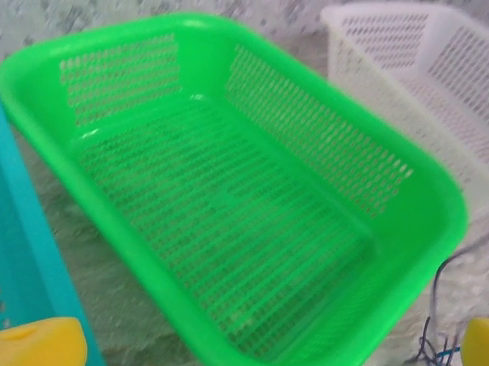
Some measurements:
The TCP must translate sideways to align with the teal basket seen at <12, 281>, by 20.3 cm left.
The left/right gap between the gripper fingers and the green basket seen at <278, 220> measures 0.7 cm right.
Looking down the gripper's axis, the fingertips are behind the green basket seen at <278, 220> by 26.7 cm.
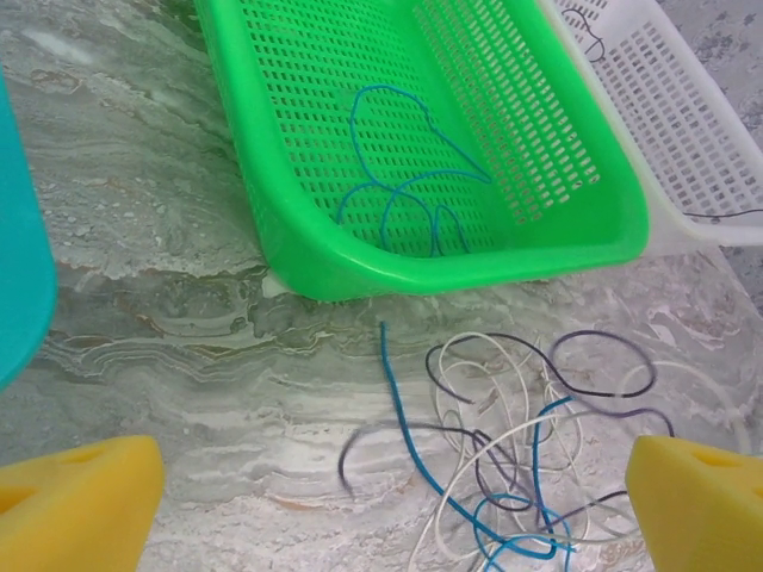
The TCP must translate sideways to align with the teal basket seen at <28, 271>, by 8.4 cm left.
The left/right gap between the gripper fingers and the green basket seen at <489, 64> measures 7.7 cm right.
Looking down the gripper's axis, the fingertips are behind the green basket seen at <489, 64> by 34.8 cm.
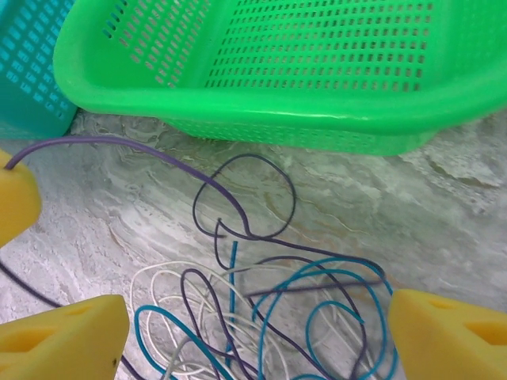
The TCP must translate sideways to align with the green basket seen at <345, 75>, by 6.5 cm right.
The left/right gap between the gripper fingers and the teal basket seen at <36, 111> measures 19.7 cm left.
Looking down the gripper's axis, the fingertips are behind the green basket seen at <345, 75> by 16.7 cm.
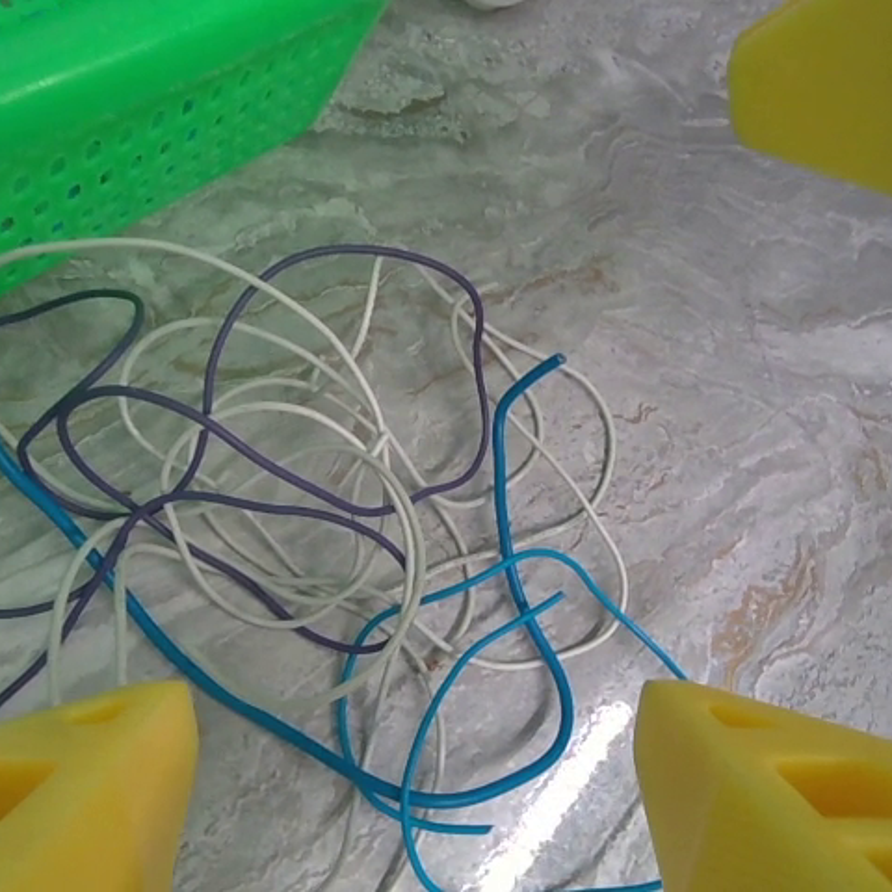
The TCP must translate sideways to align with the green basket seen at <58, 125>, by 4.6 cm left.
Looking down the gripper's axis, the fingertips are behind the green basket by 3.2 cm.
